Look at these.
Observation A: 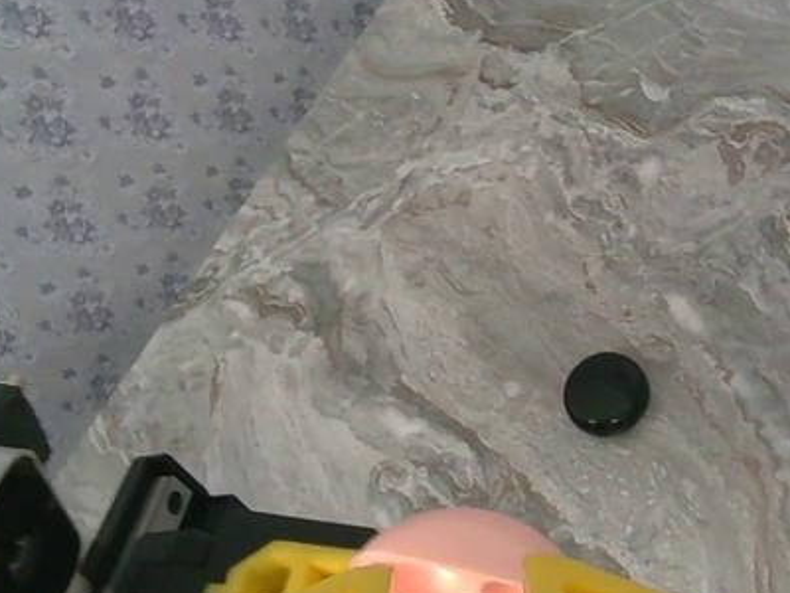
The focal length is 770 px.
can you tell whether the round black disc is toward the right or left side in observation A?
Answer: right
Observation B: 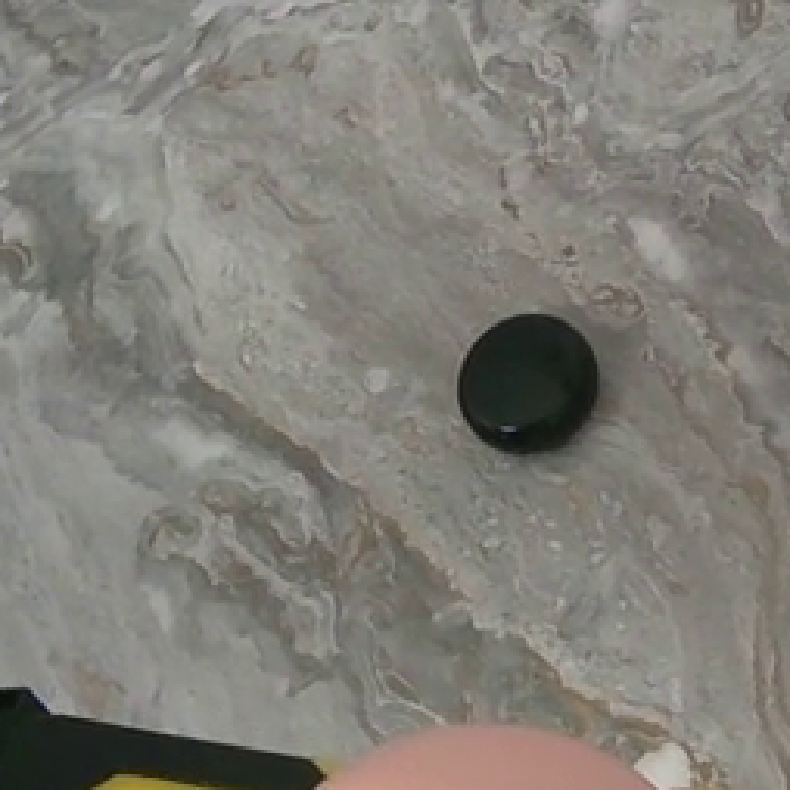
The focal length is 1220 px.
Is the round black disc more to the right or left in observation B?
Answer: right
